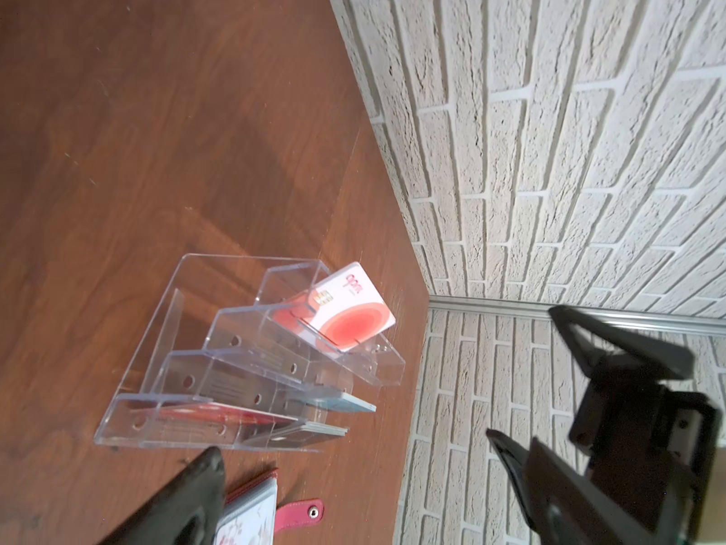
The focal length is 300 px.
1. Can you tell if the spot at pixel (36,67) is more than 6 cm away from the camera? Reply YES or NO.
YES.
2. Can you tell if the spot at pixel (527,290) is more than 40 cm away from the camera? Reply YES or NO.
YES.
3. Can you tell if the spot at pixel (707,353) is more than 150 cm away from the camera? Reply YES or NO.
NO.
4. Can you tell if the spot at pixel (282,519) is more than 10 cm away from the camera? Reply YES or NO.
YES.
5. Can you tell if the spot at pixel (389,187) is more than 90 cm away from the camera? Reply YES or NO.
NO.
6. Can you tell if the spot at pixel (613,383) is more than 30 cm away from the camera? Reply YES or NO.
NO.
